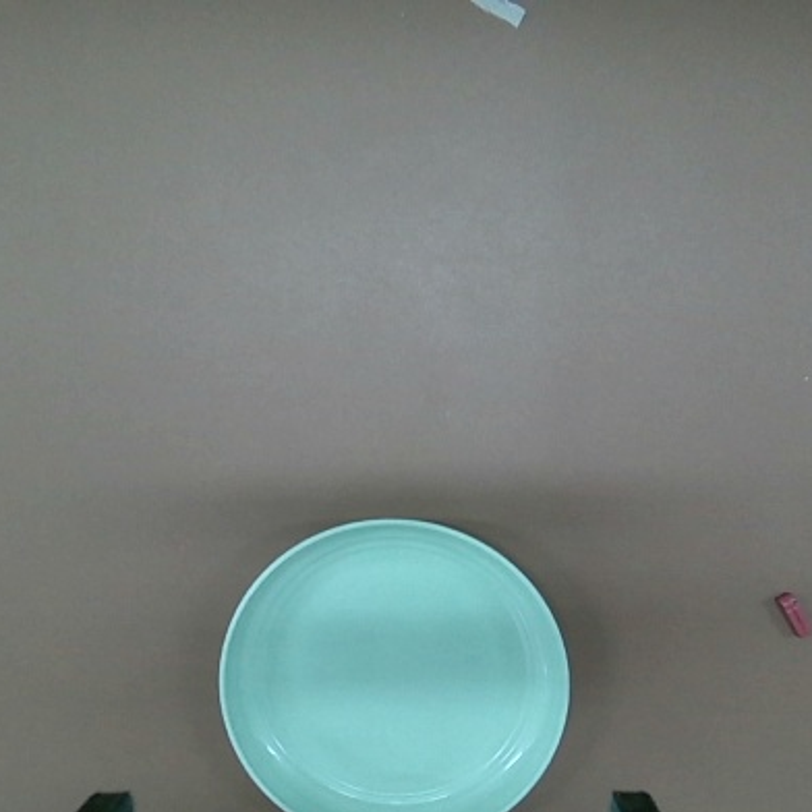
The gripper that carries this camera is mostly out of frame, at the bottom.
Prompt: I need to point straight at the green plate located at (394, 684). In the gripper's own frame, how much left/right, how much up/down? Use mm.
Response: 8 to the left; 71 down

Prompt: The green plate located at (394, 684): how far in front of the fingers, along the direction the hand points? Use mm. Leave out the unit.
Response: 308

